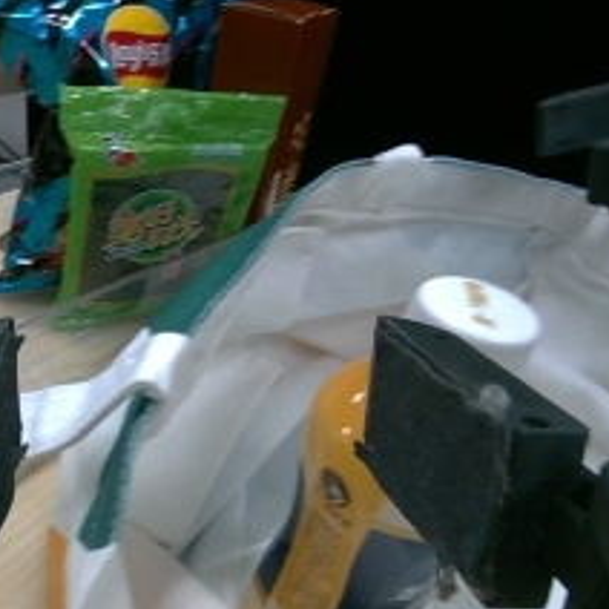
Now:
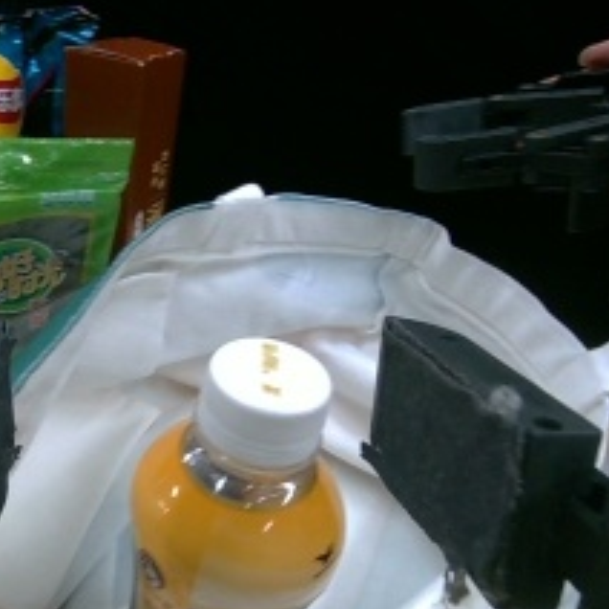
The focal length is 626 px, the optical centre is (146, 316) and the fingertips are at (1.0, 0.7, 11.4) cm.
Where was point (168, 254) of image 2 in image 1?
[322, 209]
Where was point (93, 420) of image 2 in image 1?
[221, 372]
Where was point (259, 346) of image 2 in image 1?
[462, 285]
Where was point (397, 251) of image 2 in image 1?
[548, 224]
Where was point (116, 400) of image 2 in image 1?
[240, 355]
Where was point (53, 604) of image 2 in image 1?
[193, 530]
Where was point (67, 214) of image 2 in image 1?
[215, 167]
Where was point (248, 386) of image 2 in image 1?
[459, 318]
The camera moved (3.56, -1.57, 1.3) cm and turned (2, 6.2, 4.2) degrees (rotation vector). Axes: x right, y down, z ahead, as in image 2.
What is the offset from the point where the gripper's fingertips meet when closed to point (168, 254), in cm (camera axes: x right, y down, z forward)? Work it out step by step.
Same point in image 1: (322, 209)
Lens distortion: small
With the camera's turn undone = (322, 209) rotated by (-2, -6.2, -4.2) degrees = (243, 224)
Disparity in x = 243 - 168 = 75 px
Pixels from centre = 243 - 146 = 97 px
Depth = (focal length * move right - pixels from centre * move ahead) / disparity = (626 * 3.56 - 97 * 1.3) / 75 = (2228.56 - 126.1) / 75 = 2102.46 / 75 = 28.0 cm
Right of the camera = (x - centre x) * depth / focal length = (168 - 146) * 28.0 / 626 = 1.0 cm
Down from the camera = (y - centre y) * depth / focal length = (254 - 316) * 28.0 / 626 = -2.8 cm
From the fingertips = (right, down, depth) - fingertips = (1.0, -2.8, 28.0) - (1.0, 0.7, 11.4) = (0.0, -3.5, 16.6) cm
Is that point where the fingertips would close? no
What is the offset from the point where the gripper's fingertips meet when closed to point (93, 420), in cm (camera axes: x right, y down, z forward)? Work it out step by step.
Same point in image 1: (221, 372)
Lens distortion: small
With the camera's turn undone = (221, 372) rotated by (-2, -6.2, -4.2) degrees = (158, 390)
Disparity in x = 158 - 93 = 65 px
Pixels from centre = 158 - 146 = 12 px
Depth = (focal length * move right - pixels from centre * move ahead) / disparity = (626 * 3.56 - 12 * 1.3) / 65 = (2228.56 - 15.6) / 65 = 2212.96 / 65 = 34.0 cm
Right of the camera = (x - centre x) * depth / focal length = (93 - 146) * 34.0 / 626 = -2.9 cm
Down from the camera = (y - centre y) * depth / focal length = (420 - 316) * 34.0 / 626 = 5.6 cm
From the fingertips = (right, down, depth) - fingertips = (-2.9, 5.6, 34.0) - (1.0, 0.7, 11.4) = (-3.9, 4.9, 22.6) cm
Is that point where the fingertips would close? no
